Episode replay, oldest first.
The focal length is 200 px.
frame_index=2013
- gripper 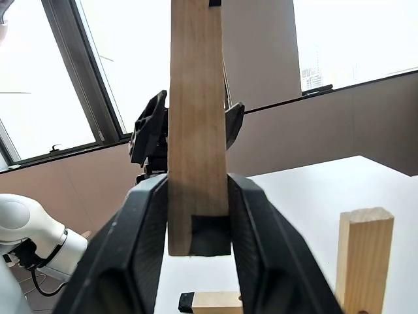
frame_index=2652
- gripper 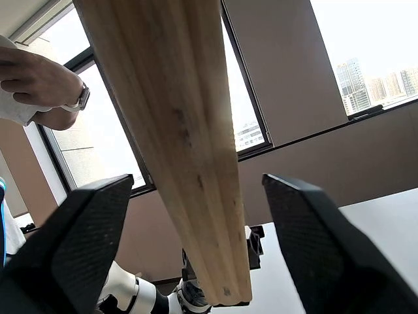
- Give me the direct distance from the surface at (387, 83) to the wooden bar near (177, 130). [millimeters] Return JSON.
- {"answer_mm": 1819}
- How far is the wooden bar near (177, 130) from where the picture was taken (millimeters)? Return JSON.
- {"answer_mm": 86}
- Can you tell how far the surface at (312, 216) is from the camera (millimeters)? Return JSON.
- {"answer_mm": 63}
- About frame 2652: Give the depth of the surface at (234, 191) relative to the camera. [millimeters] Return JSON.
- {"answer_mm": 106}
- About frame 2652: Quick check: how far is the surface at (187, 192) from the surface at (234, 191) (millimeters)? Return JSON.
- {"answer_mm": 25}
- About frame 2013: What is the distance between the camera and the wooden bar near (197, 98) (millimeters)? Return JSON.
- {"answer_mm": 104}
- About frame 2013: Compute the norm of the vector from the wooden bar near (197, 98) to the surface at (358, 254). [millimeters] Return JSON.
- {"answer_mm": 190}
